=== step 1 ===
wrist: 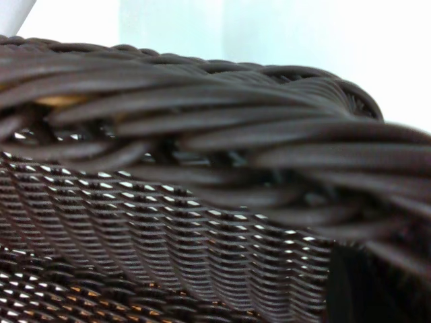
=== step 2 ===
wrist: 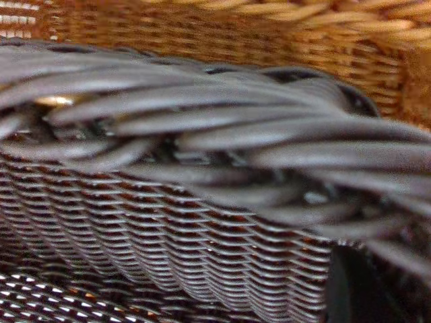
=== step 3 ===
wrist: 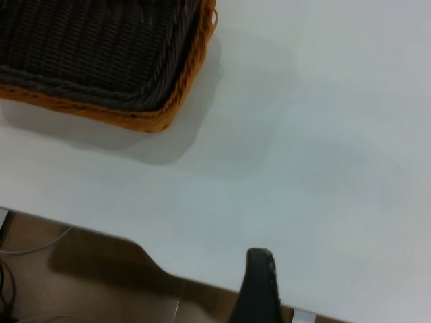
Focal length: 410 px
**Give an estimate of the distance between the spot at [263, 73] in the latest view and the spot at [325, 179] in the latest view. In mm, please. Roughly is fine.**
151 mm

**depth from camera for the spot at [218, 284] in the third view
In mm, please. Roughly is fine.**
430 mm

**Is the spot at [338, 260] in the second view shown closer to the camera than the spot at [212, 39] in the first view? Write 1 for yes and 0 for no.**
1

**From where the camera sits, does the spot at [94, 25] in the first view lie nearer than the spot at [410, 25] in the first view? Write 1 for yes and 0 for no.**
0

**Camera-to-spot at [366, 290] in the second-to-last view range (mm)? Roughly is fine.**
98 mm

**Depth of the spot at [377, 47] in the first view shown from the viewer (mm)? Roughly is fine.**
303 mm

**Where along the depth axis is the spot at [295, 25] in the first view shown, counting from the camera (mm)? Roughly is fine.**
328 mm

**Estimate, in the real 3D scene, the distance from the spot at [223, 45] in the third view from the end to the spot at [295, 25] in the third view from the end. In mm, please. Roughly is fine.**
68 mm

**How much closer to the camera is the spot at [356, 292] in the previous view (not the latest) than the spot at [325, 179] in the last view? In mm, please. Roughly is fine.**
365 mm

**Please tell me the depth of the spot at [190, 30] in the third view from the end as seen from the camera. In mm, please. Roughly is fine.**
379 mm

